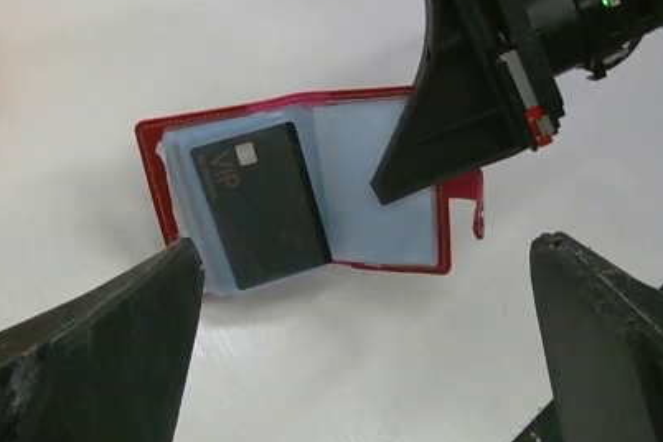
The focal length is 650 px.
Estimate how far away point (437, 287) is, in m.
0.45
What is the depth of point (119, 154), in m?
0.39
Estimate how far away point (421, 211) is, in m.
0.34
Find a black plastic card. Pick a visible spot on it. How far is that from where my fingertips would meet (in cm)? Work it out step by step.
Where the fingertips would meet: at (367, 247), depth ≈ 14.9 cm
Black plastic card: at (259, 205), depth ≈ 33.5 cm
Ahead = object depth - fingertip depth = 33.5 - 14.9 = 18.6 cm
Right of the fingertips ≈ -6.4 cm
Down from the fingertips ≈ 0.1 cm
Total distance = sqrt(ahead^2 + right^2 + down^2) = sqrt(18.6^2 + (-6.4)^2 + 0.1^2) = 19.7 cm
